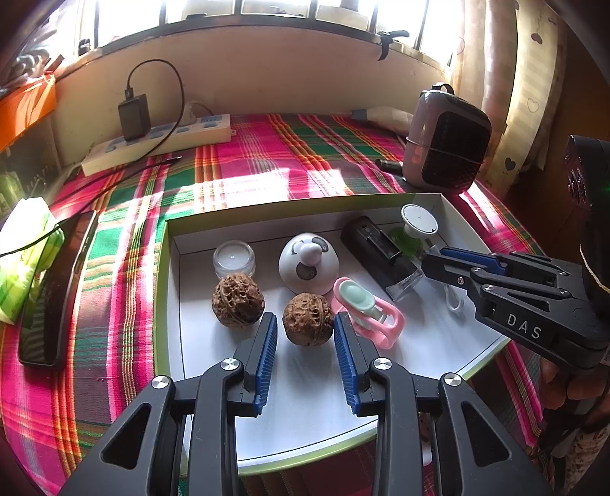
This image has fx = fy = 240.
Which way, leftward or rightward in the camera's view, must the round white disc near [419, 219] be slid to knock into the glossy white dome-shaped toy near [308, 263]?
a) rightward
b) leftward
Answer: b
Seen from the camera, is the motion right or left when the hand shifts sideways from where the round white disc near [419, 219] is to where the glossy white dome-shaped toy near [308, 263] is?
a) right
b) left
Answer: b
